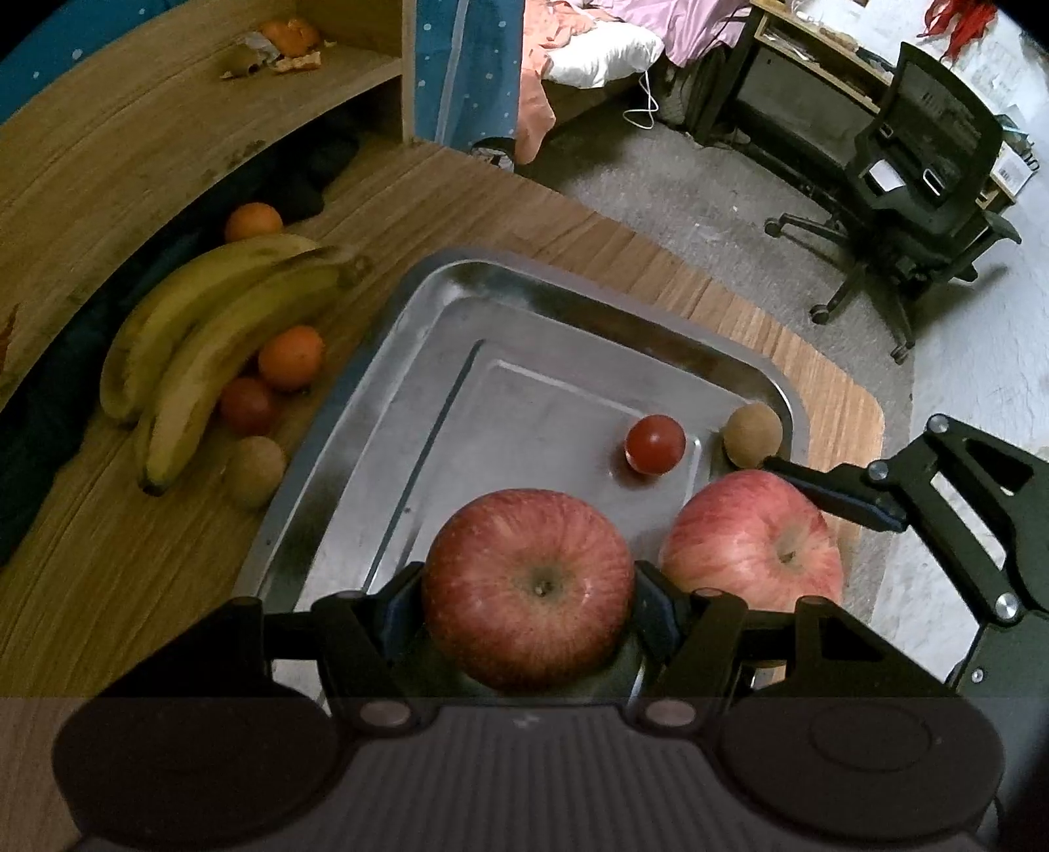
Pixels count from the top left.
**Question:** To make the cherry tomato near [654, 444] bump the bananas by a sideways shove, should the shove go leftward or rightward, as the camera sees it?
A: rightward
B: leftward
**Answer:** B

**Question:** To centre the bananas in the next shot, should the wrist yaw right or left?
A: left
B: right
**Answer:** A

